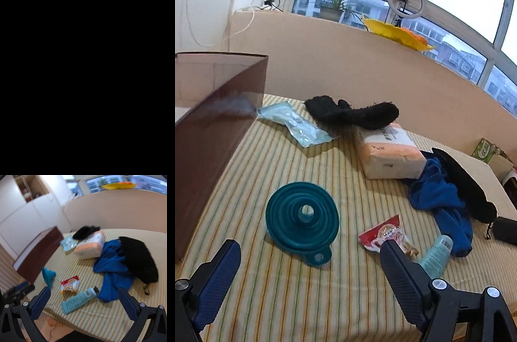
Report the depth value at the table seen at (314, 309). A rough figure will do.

In camera coordinates, the table seen at (314, 309) has a depth of 135 mm.

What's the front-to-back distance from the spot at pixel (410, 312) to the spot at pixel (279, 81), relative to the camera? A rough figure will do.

The depth of the spot at pixel (279, 81) exceeds that of the spot at pixel (410, 312) by 587 mm.

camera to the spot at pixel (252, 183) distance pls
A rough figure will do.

The z-distance from the camera to the spot at pixel (252, 183) is 210 mm.

